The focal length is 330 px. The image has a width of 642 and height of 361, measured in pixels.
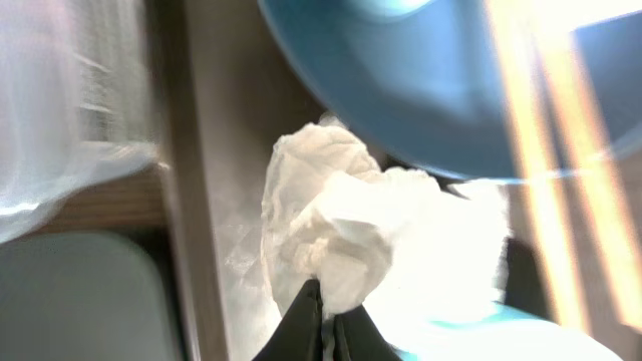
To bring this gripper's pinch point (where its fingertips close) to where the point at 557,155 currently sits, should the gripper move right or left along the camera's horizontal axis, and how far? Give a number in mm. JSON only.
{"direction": "right", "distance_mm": 98}

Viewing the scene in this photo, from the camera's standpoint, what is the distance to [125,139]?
12.4 cm

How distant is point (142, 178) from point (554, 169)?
0.186 m

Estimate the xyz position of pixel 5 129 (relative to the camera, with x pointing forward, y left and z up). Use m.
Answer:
(0.068, 0.067, 0.011)

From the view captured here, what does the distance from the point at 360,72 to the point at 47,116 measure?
4.99 inches

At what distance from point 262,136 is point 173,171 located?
0.046 m

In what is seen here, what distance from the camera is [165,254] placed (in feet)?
0.550

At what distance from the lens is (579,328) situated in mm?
199

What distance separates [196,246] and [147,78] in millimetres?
82

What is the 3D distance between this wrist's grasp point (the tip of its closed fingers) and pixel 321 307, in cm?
2.0

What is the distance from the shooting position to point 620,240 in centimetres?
19.6

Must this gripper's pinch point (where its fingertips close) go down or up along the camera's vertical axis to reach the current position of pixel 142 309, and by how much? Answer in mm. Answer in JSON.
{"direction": "down", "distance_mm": 33}

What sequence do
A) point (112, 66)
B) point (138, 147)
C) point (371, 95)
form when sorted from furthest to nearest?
point (371, 95)
point (138, 147)
point (112, 66)

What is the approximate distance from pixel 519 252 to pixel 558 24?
12.2 cm

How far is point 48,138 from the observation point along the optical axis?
7.0cm

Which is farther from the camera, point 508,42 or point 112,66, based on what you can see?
point 508,42

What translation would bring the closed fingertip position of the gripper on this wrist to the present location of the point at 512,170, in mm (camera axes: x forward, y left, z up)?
(35, -77, 38)

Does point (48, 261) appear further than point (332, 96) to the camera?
Yes

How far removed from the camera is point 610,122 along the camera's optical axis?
0.453ft

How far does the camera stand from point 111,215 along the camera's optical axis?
162 mm

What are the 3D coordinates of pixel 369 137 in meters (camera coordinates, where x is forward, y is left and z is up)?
(0.123, -0.017, 0.016)

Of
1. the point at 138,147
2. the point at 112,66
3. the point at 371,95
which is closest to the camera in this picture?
the point at 112,66

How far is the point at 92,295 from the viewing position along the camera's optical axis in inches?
6.52

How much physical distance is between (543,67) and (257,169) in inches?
5.71

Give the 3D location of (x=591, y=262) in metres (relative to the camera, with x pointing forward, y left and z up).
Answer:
(0.195, -0.162, -0.049)

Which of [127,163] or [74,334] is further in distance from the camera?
[74,334]

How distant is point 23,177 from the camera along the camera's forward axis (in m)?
0.070
